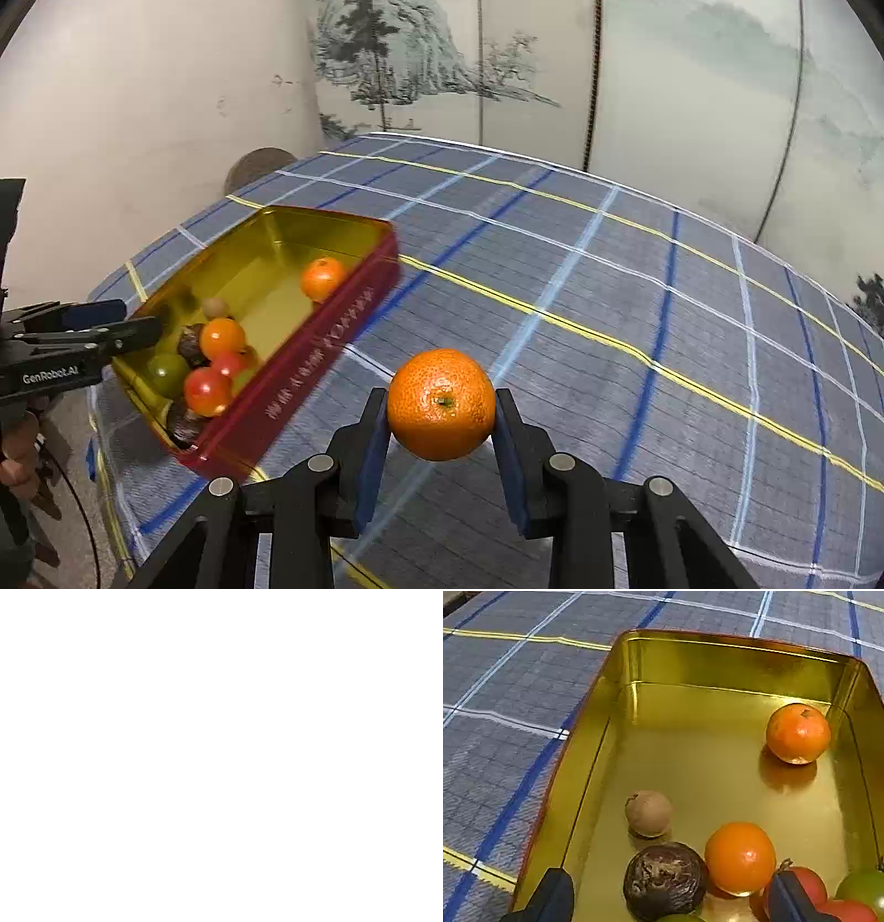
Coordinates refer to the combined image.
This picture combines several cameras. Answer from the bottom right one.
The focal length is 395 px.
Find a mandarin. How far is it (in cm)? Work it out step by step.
Position in the image: (797, 732)
Edges: (797, 766), (799, 703)
Span in pixels = √((799 - 797)² + (766 - 703)²) = 63 px
Real span ≈ 3.9 cm
Distance = focal length · real span / span in pixels = 395 · 3.9 / 63 = 24.5 cm
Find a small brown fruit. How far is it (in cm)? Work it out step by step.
Position in the image: (648, 812)
Edges: (625, 815), (671, 815)
Span in pixels = 671 - 625 = 46 px
Real span ≈ 2.4 cm
Distance = focal length · real span / span in pixels = 395 · 2.4 / 46 = 20.6 cm
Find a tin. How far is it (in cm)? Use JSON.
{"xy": [732, 642], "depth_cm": 26.0}
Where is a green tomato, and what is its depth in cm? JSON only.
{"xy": [873, 891], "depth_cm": 15.8}
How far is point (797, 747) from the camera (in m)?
0.230
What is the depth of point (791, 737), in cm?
23.0
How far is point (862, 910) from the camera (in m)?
0.142
